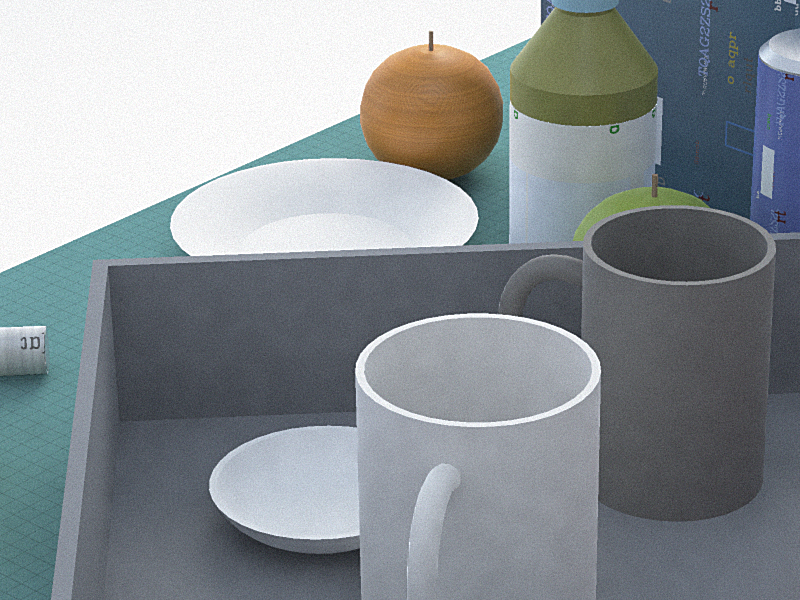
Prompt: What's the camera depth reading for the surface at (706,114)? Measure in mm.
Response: ~1181 mm

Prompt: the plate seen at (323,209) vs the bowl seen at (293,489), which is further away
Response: The plate

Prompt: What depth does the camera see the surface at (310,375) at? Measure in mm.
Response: ~1035 mm

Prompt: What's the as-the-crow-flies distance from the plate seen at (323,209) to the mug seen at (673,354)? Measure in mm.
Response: ~337 mm

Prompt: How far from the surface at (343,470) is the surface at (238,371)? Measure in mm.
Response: ~75 mm

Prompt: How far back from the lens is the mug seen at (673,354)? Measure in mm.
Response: ~929 mm

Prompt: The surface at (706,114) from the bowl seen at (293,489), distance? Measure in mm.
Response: ~321 mm

